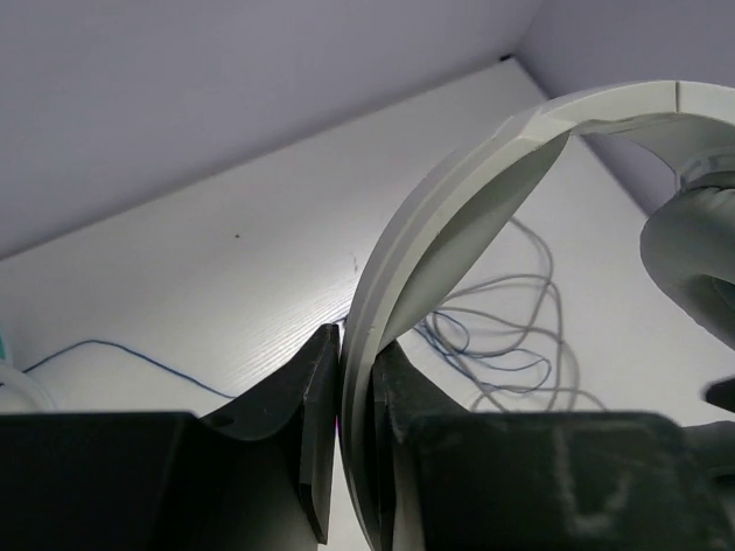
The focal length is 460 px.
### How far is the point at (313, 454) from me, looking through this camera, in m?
about 0.081 m

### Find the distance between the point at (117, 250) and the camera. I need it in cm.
about 51.0 cm

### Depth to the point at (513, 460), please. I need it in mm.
about 31 mm

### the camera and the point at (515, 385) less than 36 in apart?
yes

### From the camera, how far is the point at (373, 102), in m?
about 0.660 m

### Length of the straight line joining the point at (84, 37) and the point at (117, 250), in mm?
about 233 mm

